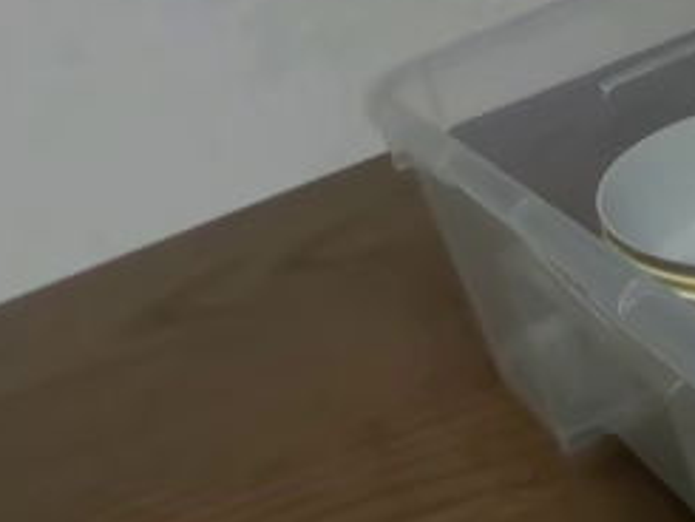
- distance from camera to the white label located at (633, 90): not in this picture
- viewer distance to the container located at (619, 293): 193 millimeters
